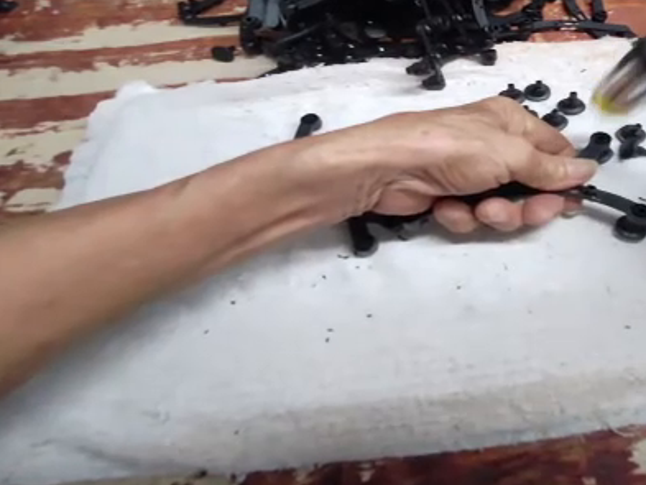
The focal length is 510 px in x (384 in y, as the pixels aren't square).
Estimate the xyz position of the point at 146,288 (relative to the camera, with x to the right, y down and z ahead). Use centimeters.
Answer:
(-5.5, 1.6, 21.5)

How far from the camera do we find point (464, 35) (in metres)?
0.286

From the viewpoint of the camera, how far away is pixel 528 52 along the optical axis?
0.903 feet

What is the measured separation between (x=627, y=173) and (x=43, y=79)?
0.404 metres

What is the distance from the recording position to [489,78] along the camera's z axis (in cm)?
27.8

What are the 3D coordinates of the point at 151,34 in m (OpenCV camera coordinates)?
(-0.135, -0.207, 0.404)

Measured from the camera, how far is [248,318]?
0.900 ft

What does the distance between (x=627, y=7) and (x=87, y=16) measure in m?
0.428

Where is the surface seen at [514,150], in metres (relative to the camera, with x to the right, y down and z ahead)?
(0.071, -0.043, 0.187)

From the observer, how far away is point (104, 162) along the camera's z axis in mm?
337

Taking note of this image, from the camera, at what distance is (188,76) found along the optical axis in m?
0.373

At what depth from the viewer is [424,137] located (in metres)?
0.181

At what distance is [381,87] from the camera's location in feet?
0.981

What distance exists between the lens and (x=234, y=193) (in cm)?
19.4

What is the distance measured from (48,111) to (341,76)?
205mm
